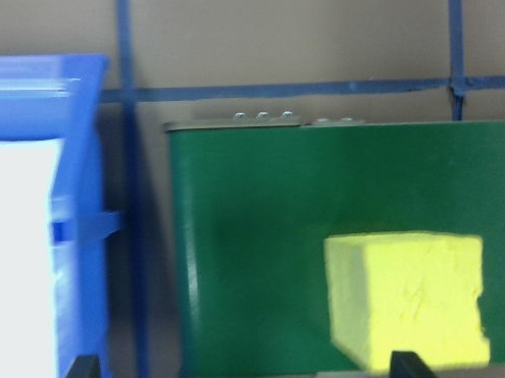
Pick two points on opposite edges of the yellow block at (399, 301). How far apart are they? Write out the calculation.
True span ~ 7.9 cm
Endpoints: (329, 306), (479, 296)
Span in the image = sqrt((479 - 329)**2 + (306 - 296)**2) = 150 px
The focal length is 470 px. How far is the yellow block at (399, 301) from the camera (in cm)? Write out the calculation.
Depth = focal length * true span / span in the image = 470 * 7.9 / 150 = 24.8 cm
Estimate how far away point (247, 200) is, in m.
0.281
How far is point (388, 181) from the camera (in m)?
0.281
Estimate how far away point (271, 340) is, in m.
0.281
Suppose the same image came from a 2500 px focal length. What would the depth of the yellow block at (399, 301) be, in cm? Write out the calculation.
Depth = focal length * true span / span in the image = 2500 * 7.9 / 150 = 131.7 cm
